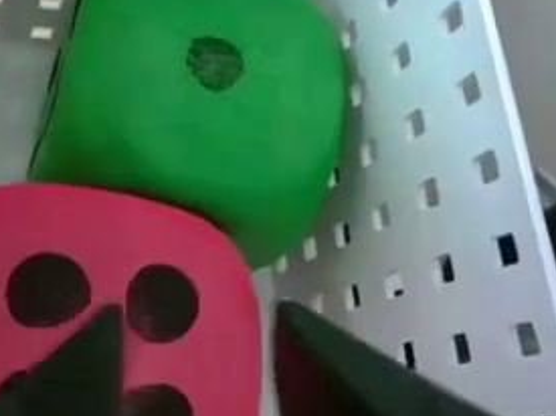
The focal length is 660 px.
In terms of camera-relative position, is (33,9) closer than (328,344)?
No

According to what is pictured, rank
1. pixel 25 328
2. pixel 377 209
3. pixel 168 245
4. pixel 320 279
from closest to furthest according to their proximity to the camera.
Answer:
1. pixel 25 328
2. pixel 168 245
3. pixel 377 209
4. pixel 320 279

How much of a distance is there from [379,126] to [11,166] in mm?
124

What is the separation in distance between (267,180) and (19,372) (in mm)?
80

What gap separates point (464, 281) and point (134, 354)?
0.273 feet

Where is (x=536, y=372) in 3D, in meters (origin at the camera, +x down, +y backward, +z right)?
(0.035, -0.153, 0.054)

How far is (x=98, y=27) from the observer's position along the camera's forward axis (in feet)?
0.56

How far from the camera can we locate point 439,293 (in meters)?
0.18

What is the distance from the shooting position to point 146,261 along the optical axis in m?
0.15

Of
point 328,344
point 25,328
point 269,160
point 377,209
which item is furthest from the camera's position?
point 377,209

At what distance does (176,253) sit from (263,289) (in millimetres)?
102

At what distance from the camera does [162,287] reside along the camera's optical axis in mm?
146

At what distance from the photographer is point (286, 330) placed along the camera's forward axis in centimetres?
9.8

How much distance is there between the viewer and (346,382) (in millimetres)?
79

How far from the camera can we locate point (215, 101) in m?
0.17

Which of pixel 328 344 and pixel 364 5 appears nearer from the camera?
pixel 328 344

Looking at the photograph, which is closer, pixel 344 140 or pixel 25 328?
pixel 25 328

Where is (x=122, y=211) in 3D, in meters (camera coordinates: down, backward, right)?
(0.001, -0.147, -0.036)

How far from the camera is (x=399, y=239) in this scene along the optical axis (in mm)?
193

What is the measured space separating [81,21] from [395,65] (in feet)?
0.29

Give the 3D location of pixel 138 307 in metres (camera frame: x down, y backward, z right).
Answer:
(0.022, -0.142, -0.031)

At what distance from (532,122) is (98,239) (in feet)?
4.90

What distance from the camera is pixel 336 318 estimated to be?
217mm
